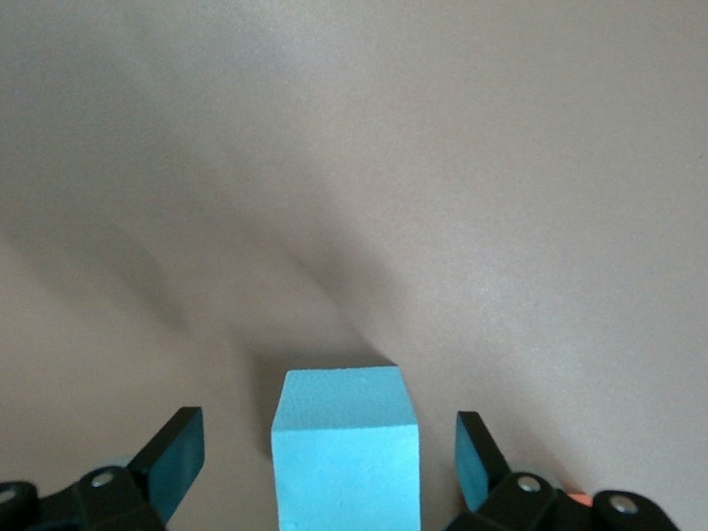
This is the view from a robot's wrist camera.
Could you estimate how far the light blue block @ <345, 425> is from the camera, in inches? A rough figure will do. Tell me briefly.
It's roughly 6 inches from the lens.

